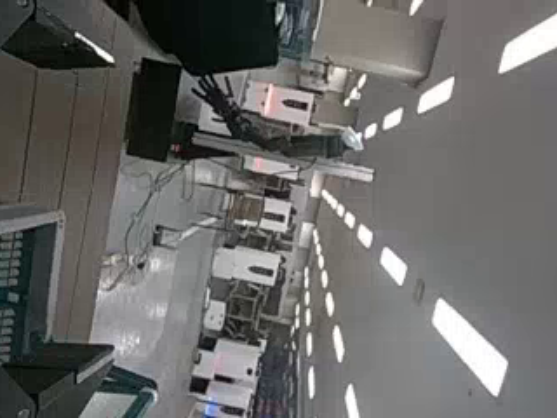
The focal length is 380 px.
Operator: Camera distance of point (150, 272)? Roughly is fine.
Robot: 3.28 meters
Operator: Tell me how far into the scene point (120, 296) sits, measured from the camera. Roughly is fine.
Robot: 2.81 meters
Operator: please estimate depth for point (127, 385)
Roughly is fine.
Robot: 0.36 meters
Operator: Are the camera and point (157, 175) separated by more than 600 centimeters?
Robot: no
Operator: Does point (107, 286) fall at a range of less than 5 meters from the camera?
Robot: yes
